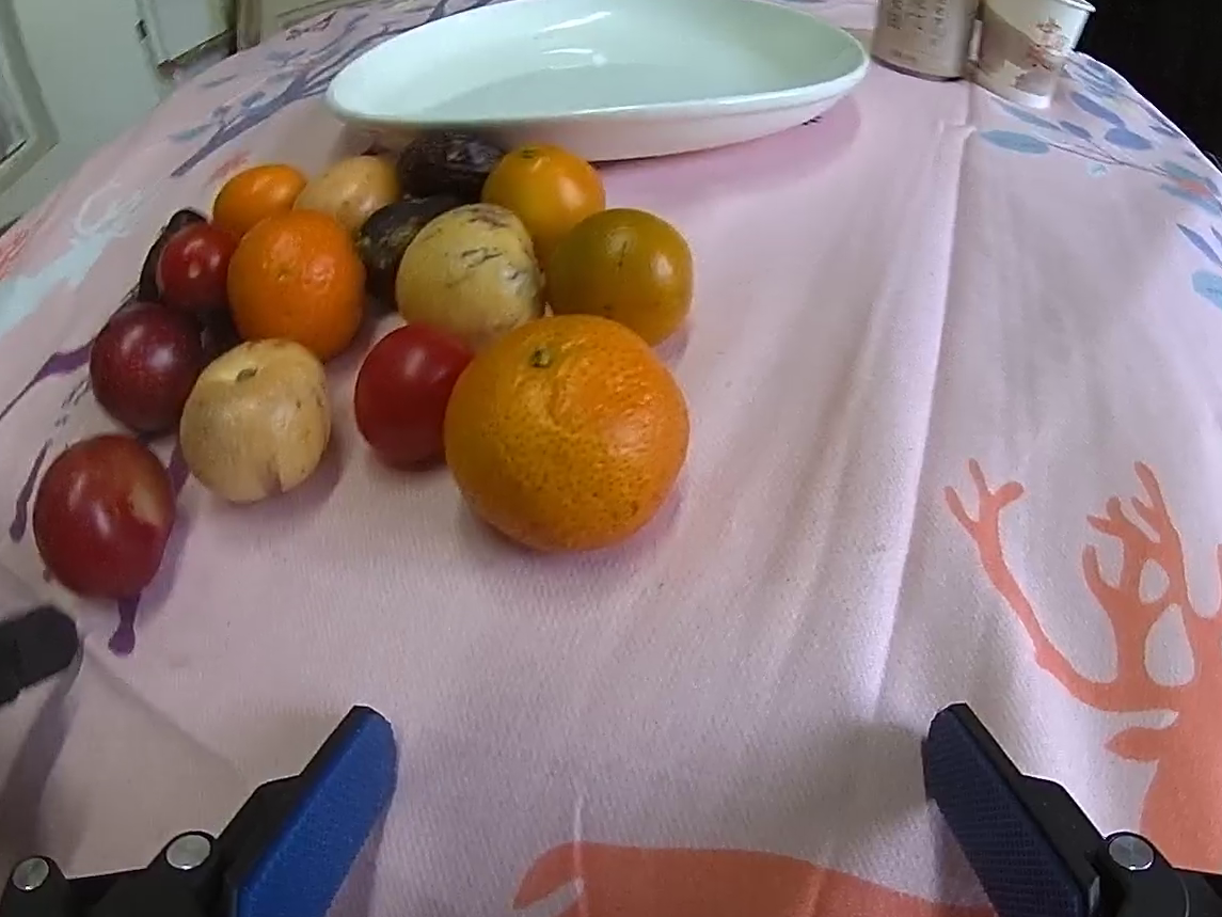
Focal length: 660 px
Input: Suppose a gust pushed the paper cup leftward in the camera's view. Would that bring it nearer to the large yellow-orange fruit at pixel (x=565, y=421) side to side?
Output: yes
Input: If you listed the objects in the order a Hebrew reader scans a line, which comes first, the paper cup or the large yellow-orange fruit at pixel (x=565, y=421)?
Output: the paper cup
Input: Which of the large yellow-orange fruit at pixel (x=565, y=421) or the paper cup leaves more empty space between itself and the bottom of the image?
Output: the paper cup
Input: Relative to the large yellow-orange fruit at pixel (x=565, y=421), does the paper cup belong to the background or the foreground of the shot?
Output: the background
